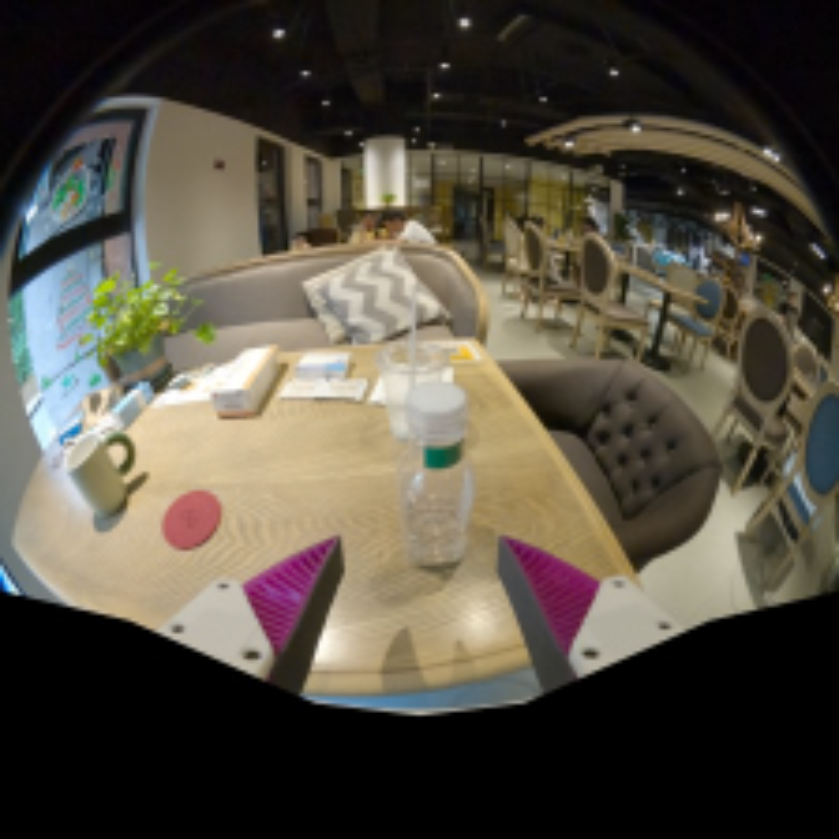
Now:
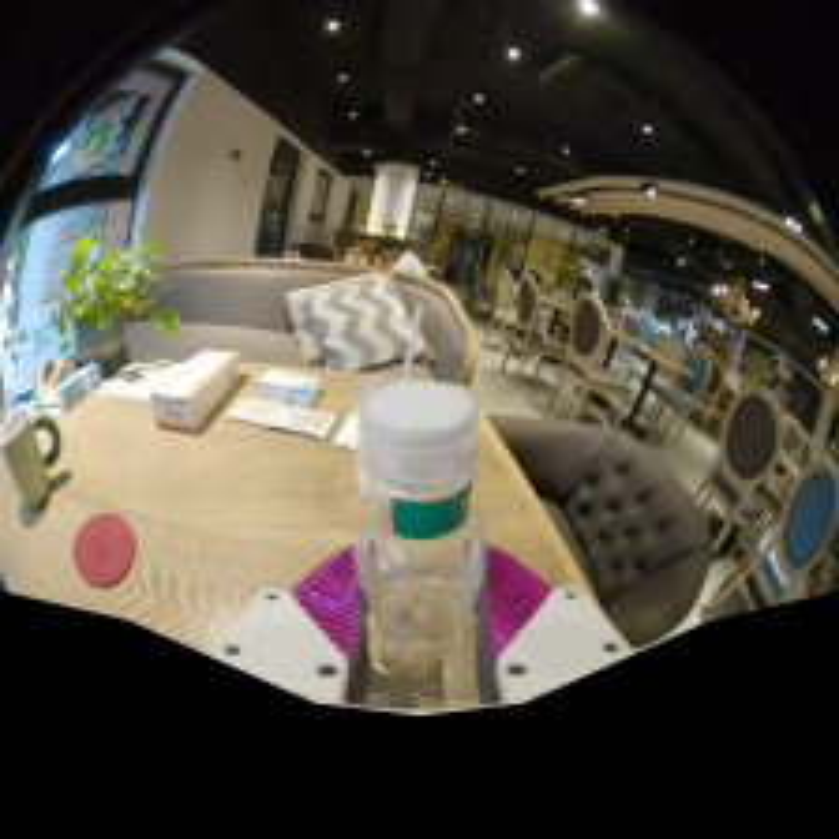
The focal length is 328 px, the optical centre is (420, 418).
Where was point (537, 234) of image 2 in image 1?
[535, 180]
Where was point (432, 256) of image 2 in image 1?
[436, 218]
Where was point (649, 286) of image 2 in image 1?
[656, 217]
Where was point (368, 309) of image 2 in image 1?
[382, 283]
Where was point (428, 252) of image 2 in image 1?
[432, 215]
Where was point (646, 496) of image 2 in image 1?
[655, 418]
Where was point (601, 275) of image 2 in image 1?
[605, 211]
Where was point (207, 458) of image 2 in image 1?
[269, 432]
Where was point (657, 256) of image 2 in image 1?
[656, 188]
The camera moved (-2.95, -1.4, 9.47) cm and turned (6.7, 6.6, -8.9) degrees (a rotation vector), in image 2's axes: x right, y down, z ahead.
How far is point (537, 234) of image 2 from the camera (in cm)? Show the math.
Match in image 1: (535, 180)
Lens distortion: too large to triangulate
Depth ≈ 532.1 cm
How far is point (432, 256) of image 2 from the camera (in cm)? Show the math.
Match in image 1: (436, 218)
Lens distortion: too large to triangulate
Depth ≈ 529.1 cm
